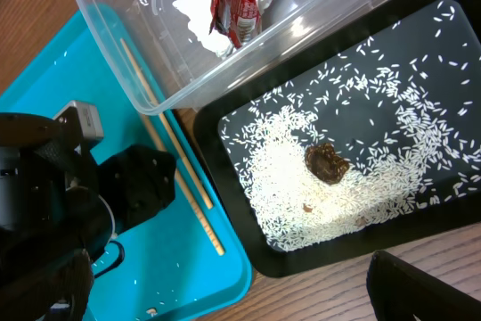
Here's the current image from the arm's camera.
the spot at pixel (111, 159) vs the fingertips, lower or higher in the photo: higher
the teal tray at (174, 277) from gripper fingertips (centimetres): 31.2
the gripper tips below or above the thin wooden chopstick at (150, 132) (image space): below
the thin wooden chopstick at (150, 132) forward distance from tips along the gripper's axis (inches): 10.6
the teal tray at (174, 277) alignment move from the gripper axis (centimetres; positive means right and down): (-7.2, 22.4)
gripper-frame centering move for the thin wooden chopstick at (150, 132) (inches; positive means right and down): (-3.9, 1.9)
